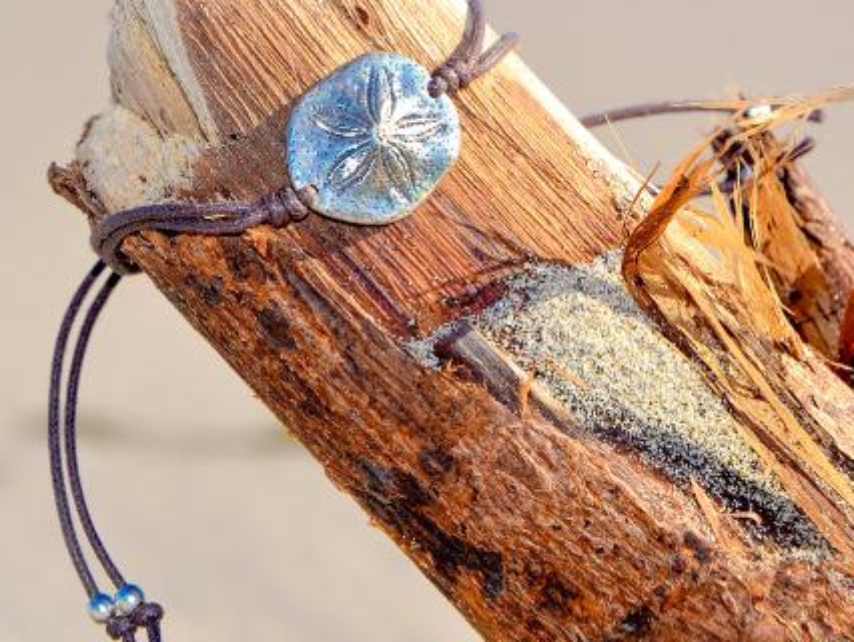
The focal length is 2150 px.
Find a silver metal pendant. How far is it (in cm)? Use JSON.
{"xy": [371, 139], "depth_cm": 24.2}
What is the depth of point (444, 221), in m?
0.24
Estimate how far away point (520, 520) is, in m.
0.23
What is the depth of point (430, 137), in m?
0.24
